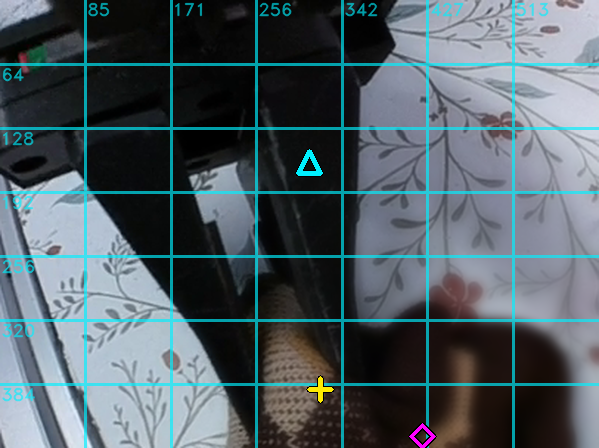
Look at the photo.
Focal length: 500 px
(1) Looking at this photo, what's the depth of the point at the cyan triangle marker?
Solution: 95 mm
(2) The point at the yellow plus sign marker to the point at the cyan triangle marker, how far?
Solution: 45 mm
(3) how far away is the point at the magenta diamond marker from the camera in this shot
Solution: 109 mm
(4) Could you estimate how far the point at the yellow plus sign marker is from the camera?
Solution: 96 mm
